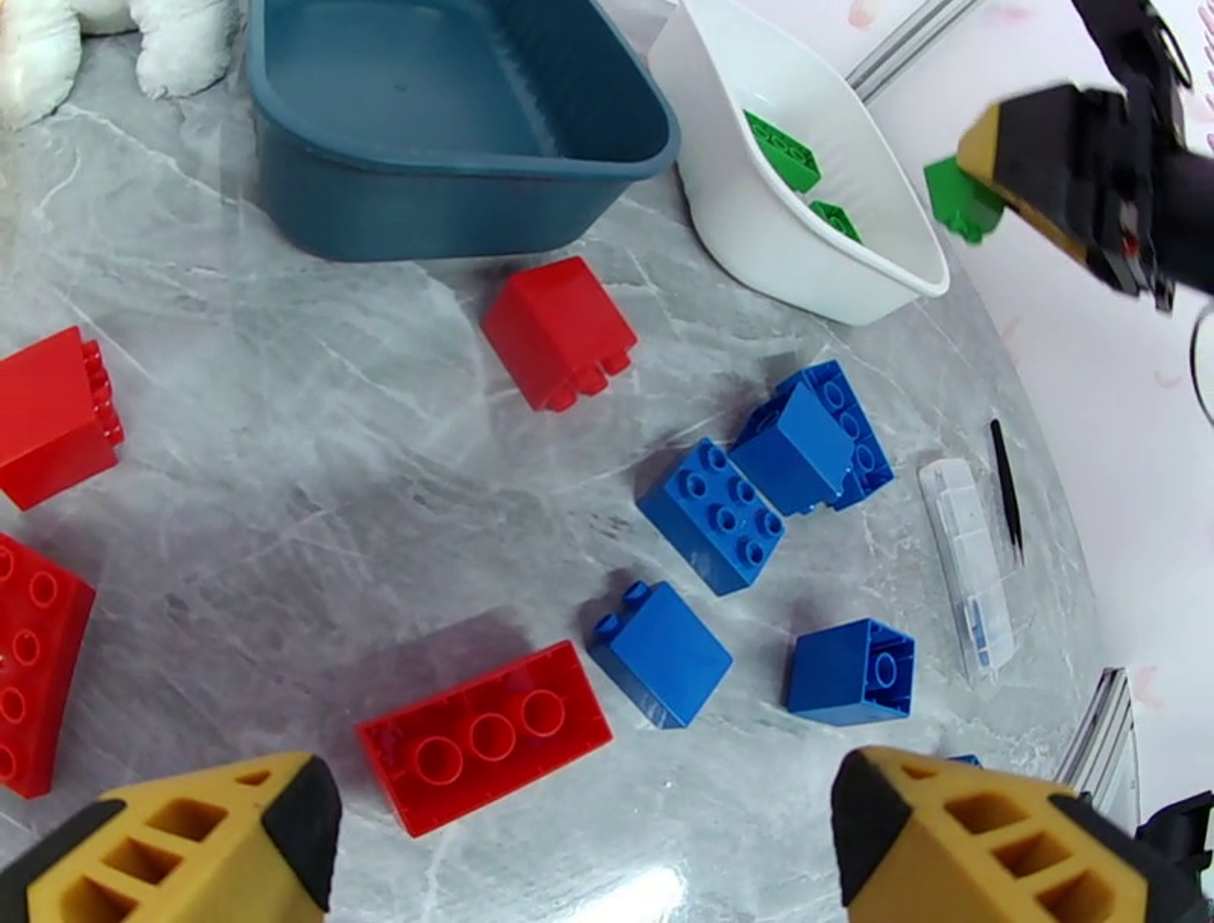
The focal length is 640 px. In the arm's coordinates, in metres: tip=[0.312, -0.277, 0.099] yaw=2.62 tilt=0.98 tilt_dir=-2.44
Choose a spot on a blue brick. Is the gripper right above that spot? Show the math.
Blue brick: pixel (654, 648)
Spot straight below the gripper: (465, 767)
Error right in the picture ≈ 0.061 m
Error up in the picture ≈ 0.038 m
Picture right, in the arm's axes = (cos(yaw), sin(yaw)) = (cos(2.62), sin(2.62)) = (-0.867, 0.498)
Picture up, in the arm's axes = (-sin(yaw), cos(yaw)) = (-0.498, -0.867)
Move = error right × picture right + error up × picture up = 0.061 × (-0.867, 0.498) + 0.038 × (-0.498, -0.867) = (-0.072, -0.003) m
Goal = tip + move = (0.312, -0.277) + (-0.072, -0.003) = (0.240, -0.280) m
Length of the move = √((-0.072)² + (-0.003)²) = 0.072 m
Lined up (within 0.02 m)? 0.072 ≥ 0.02, so no
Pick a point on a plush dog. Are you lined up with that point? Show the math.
Plush dog: pixel (187, 34)
Spot straight below the gripper: (465, 767)
Error right in the picture ≈ -0.161 m
Error up in the picture ≈ 0.246 m
Picture right, in the arm's axes = (cos(yaw), sin(yaw)) = (cos(2.62), sin(2.62)) = (-0.867, 0.498)
Picture up, in the arm's axes = (-sin(yaw), cos(yaw)) = (-0.498, -0.867)
Move = error right × picture right + error up × picture up = -0.161 × (-0.867, 0.498) + 0.246 × (-0.498, -0.867) = (0.017, -0.293) m
Goal = tip + move = (0.312, -0.277) + (0.017, -0.293) = (0.329, -0.570) m
Length of the move = √(0.017² + (-0.293)²) = 0.293 m
Lined up (within 0.02 m)? 0.293 ≥ 0.02, so no
